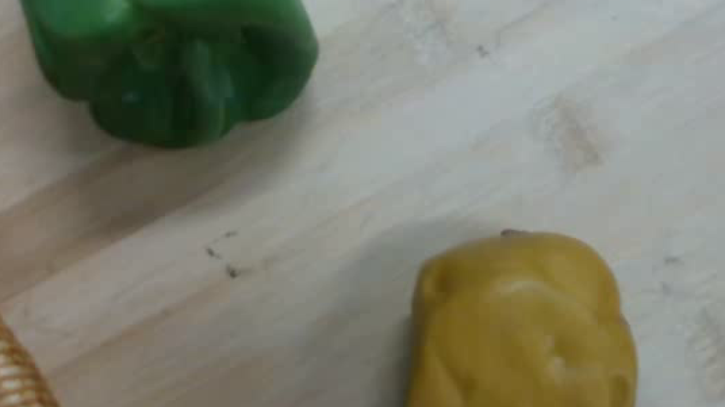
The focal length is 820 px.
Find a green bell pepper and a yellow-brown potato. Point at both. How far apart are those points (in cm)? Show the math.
Green bell pepper: at (165, 54), depth ≈ 18.7 cm
Yellow-brown potato: at (520, 399), depth ≈ 17.4 cm
Offset in the image plane ≈ 11.0 cm
Depth offset = 18.7 - 17.4 = 1.3 cm
Straight-line distance = sqrt(offset in the image plane^2 + depth offset^2) = sqrt(11.0^2 + 1.3^2) = 11.1 cm
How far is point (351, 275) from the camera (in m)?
0.229
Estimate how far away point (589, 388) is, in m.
0.175
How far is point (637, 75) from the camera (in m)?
0.231
